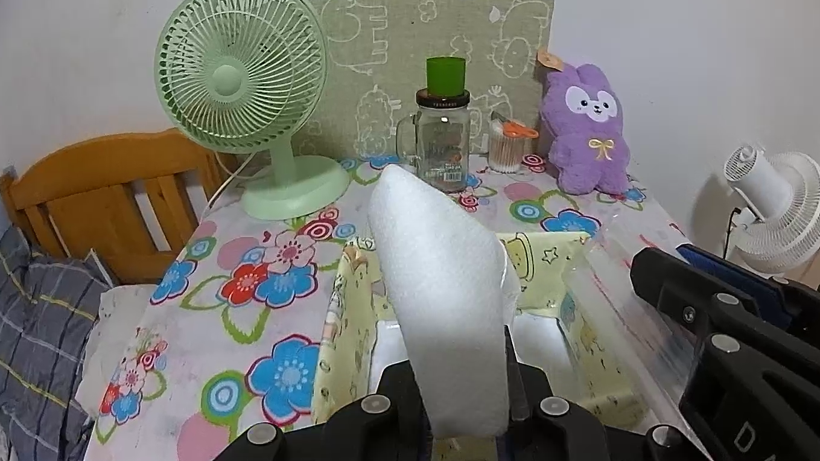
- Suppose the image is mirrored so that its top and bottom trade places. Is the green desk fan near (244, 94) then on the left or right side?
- Left.
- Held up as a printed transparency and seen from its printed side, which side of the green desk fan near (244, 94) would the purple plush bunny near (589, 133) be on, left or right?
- Right.
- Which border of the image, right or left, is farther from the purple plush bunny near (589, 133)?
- Left.
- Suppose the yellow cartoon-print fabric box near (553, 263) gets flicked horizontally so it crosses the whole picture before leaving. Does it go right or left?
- Left.
